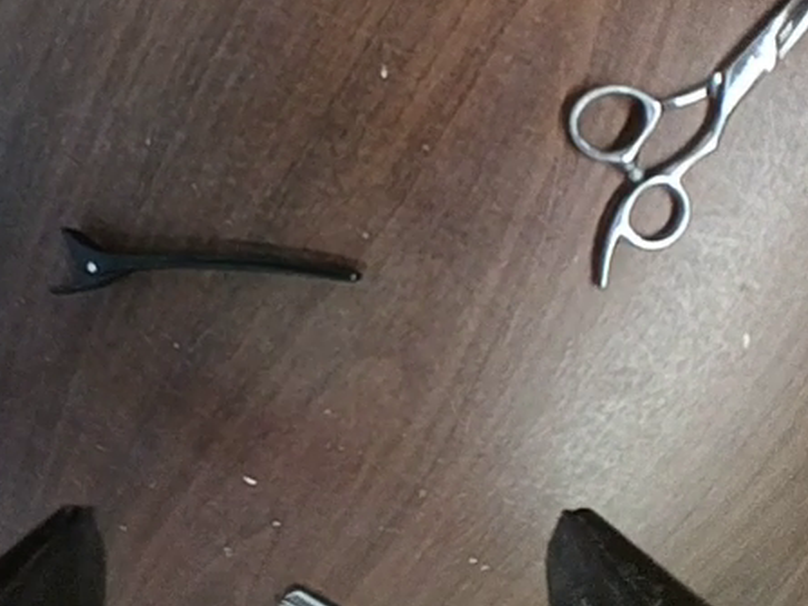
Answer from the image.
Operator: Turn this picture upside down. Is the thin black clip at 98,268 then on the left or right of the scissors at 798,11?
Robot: right
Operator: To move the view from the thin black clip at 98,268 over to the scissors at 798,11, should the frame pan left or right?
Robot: right
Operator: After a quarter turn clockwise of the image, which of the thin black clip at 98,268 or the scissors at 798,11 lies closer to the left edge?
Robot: the thin black clip
